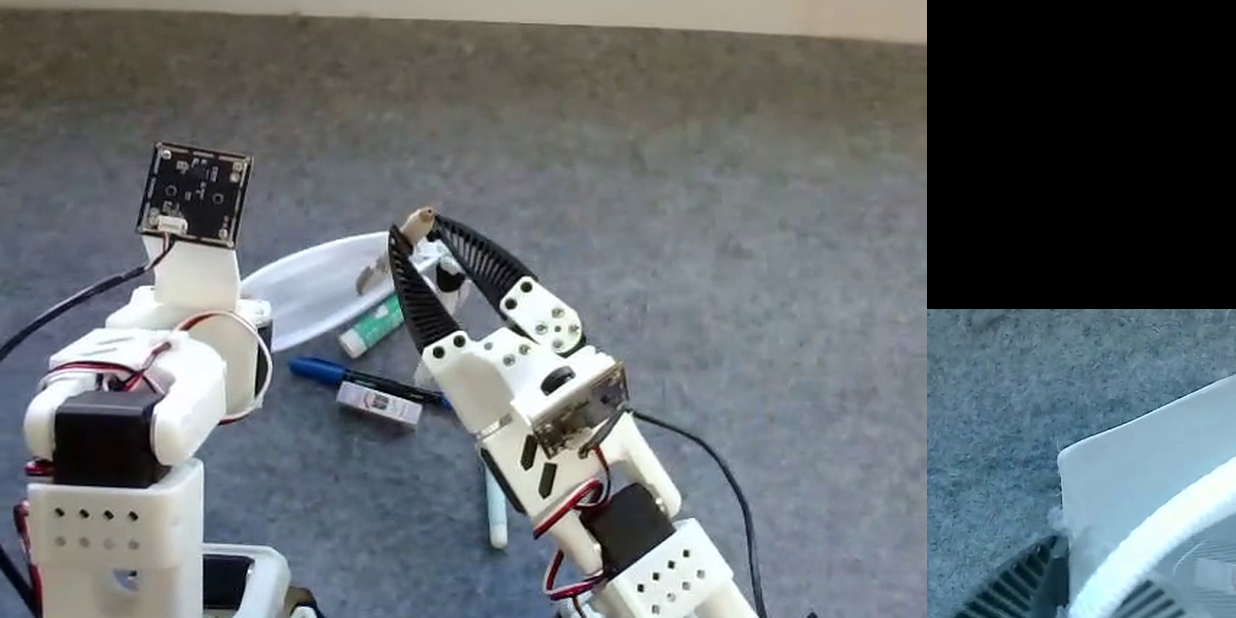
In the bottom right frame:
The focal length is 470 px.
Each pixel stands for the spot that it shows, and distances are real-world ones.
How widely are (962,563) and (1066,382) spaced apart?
5.30 inches

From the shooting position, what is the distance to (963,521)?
300 mm

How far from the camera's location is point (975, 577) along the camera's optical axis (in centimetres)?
28.9

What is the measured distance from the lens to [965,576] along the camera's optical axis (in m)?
0.29

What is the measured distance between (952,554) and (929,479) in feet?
0.17

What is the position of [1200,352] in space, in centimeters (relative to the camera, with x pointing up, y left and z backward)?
(7.2, -7.7, -30.7)

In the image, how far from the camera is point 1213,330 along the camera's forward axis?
31.0cm

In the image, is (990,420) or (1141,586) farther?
(990,420)

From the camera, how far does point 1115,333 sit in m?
0.32

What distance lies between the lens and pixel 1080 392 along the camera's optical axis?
312 mm

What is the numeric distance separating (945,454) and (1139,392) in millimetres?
134

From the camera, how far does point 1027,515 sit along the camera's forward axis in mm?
295

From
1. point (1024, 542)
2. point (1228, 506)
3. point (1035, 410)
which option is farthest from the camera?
point (1035, 410)

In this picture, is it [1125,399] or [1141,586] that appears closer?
[1141,586]

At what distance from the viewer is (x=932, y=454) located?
316 mm

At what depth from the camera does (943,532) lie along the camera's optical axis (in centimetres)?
30.0

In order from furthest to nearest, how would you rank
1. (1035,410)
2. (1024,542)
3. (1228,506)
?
(1035,410) > (1024,542) > (1228,506)

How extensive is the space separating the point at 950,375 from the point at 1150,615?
0.27 metres

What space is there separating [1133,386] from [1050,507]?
0.09 meters

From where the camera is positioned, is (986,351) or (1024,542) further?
(986,351)

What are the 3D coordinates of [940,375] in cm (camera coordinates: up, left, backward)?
(6.1, 9.8, -33.2)

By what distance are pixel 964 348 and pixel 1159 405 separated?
0.14m

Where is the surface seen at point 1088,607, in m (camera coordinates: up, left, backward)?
(-0.030, -0.002, -0.097)
